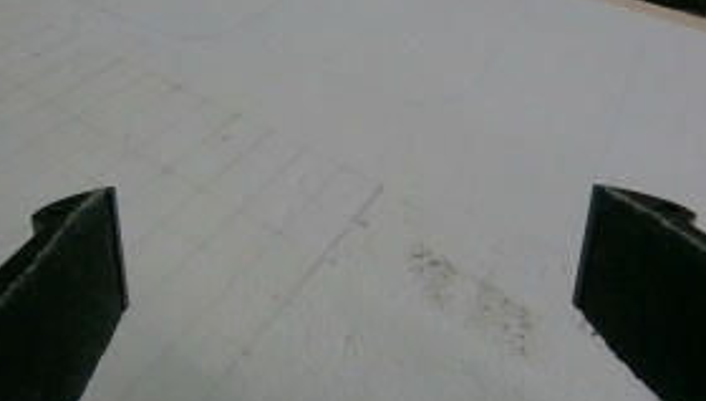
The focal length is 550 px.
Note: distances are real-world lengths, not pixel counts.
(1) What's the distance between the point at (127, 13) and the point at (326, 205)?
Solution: 18.9 cm
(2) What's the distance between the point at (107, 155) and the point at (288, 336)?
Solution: 11.6 cm
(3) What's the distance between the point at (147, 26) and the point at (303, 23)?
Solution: 9.2 cm
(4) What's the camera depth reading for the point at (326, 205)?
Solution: 22.3 cm
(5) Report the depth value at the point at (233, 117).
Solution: 25.5 cm
